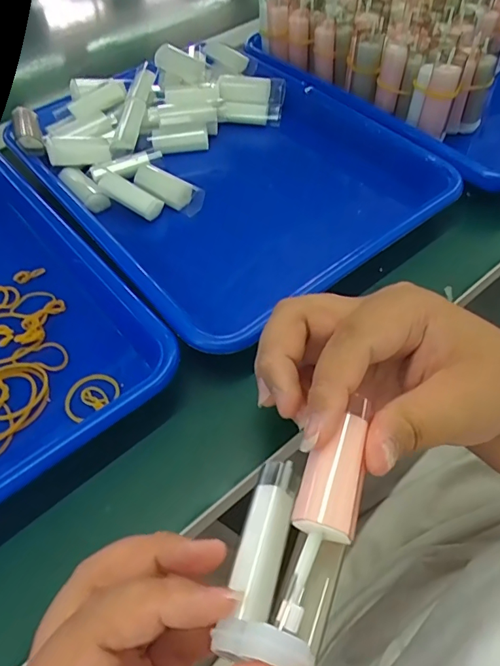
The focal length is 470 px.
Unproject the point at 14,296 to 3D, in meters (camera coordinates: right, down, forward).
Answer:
(-0.165, -0.026, 0.332)

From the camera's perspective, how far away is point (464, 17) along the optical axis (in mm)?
406

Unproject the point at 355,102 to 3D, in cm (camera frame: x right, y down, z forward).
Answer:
(9.0, -19.7, 40.5)

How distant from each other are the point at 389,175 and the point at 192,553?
33.1 centimetres

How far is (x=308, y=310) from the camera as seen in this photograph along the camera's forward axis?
222 mm

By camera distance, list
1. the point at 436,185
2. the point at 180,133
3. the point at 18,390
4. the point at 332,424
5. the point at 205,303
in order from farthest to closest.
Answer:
the point at 180,133 > the point at 436,185 > the point at 205,303 > the point at 18,390 > the point at 332,424

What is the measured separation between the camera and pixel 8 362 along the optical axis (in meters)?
0.297

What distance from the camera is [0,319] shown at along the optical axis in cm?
31.8

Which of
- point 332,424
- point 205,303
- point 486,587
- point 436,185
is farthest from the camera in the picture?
point 436,185

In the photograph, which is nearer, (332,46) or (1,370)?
(1,370)

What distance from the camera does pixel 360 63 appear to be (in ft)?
1.327

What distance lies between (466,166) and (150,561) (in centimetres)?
34.3

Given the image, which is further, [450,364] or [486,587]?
[486,587]

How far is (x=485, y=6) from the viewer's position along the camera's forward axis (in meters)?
0.412

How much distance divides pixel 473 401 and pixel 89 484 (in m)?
0.202

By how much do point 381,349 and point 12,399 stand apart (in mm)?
217

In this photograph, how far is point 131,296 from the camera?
0.300 metres

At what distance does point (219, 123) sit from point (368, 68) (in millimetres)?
136

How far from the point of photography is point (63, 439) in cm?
26.7

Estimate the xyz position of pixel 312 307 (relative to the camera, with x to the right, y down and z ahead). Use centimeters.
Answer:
(2.9, -1.2, 22.3)

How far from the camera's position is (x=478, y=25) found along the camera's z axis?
416mm

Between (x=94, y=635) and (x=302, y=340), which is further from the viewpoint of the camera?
(x=302, y=340)

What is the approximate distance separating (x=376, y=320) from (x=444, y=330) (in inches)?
1.42
